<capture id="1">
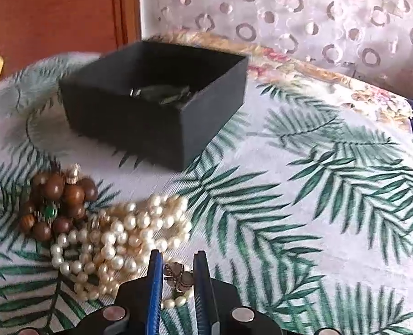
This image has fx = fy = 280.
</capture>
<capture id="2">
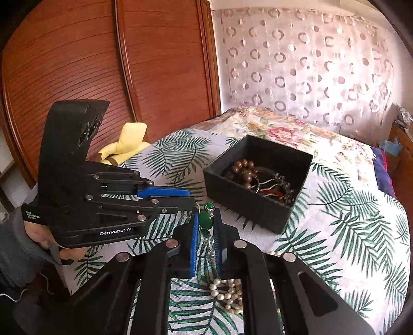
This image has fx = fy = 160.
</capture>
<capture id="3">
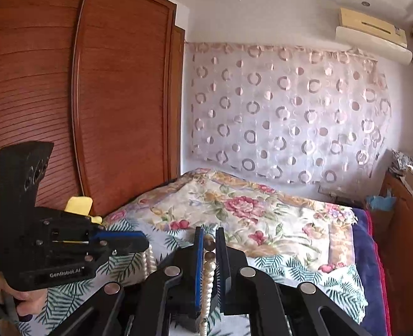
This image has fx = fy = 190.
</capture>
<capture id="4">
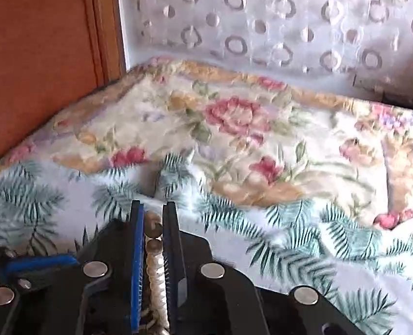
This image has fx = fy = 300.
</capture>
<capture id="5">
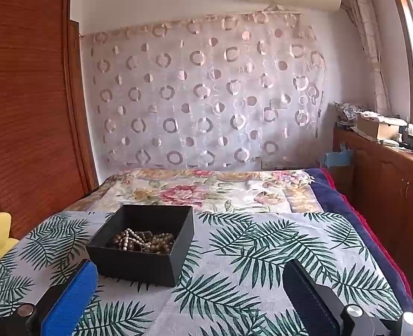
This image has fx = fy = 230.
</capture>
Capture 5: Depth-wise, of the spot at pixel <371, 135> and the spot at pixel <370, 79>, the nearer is the spot at pixel <371, 135>.
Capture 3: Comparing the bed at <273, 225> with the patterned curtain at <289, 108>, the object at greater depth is the patterned curtain.
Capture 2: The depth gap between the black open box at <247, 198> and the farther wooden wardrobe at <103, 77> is 404 mm.
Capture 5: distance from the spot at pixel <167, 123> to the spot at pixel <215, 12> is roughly 1199 mm
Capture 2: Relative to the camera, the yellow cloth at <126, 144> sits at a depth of 583 mm.
